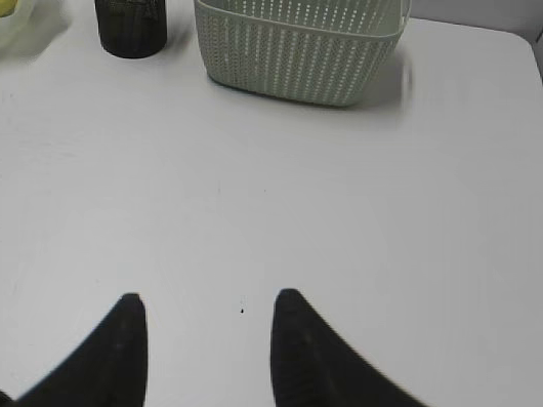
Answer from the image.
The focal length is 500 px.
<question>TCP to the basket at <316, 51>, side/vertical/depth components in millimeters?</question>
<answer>Right by 100 millimeters, up by 29 millimeters, forward by 376 millimeters</answer>
